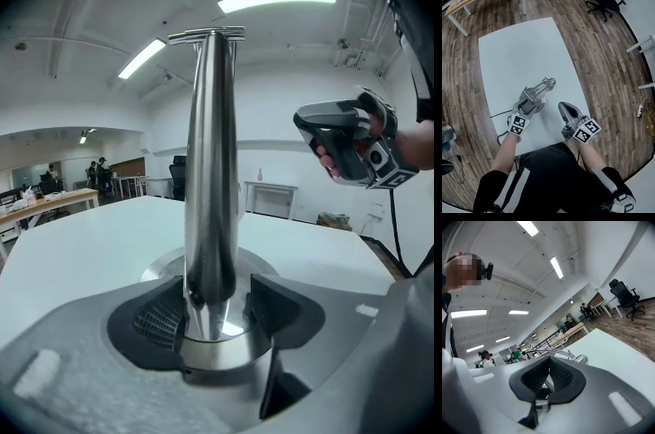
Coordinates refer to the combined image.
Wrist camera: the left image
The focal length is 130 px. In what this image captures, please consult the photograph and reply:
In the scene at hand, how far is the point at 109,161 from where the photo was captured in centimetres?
497.5

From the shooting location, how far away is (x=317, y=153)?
0.458ft

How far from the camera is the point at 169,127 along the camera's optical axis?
286.3 cm

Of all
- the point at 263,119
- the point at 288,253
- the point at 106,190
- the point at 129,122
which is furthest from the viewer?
the point at 106,190

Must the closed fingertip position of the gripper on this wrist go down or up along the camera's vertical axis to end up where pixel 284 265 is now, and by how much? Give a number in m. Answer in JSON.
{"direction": "down", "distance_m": 0.035}

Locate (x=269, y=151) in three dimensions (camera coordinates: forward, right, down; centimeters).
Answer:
(205.9, 96.7, -119.0)

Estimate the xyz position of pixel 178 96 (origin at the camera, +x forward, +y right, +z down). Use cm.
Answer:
(241.1, -97.9, -308.7)

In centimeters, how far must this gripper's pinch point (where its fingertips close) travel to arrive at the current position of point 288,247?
19.3

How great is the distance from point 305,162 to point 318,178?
1.165 feet

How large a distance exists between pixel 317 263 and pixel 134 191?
5.331m

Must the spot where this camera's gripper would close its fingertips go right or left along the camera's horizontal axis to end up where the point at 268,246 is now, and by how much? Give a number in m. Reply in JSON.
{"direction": "right", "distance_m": 0.100}

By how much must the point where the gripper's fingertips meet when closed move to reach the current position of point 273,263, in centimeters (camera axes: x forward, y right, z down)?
(9.4, 9.2, 3.1)

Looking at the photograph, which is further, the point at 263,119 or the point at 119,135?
the point at 119,135

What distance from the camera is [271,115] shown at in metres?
1.778

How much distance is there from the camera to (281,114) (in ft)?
5.558

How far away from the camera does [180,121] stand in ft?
8.712

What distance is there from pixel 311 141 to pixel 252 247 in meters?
0.209

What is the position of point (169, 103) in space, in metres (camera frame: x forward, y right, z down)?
(2.595, -1.289, -3.081)

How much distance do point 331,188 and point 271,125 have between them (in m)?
1.519

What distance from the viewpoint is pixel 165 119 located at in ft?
9.320

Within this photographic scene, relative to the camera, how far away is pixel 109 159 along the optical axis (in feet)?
16.217

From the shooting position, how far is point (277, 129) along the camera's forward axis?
6.034 ft

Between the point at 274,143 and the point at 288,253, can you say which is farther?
the point at 274,143

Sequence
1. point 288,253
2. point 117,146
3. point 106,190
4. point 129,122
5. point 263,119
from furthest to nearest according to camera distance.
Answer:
point 117,146, point 106,190, point 129,122, point 263,119, point 288,253

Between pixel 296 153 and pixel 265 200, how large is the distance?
1067 millimetres

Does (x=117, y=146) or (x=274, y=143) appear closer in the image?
(x=274, y=143)

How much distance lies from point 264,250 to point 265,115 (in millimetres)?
2585
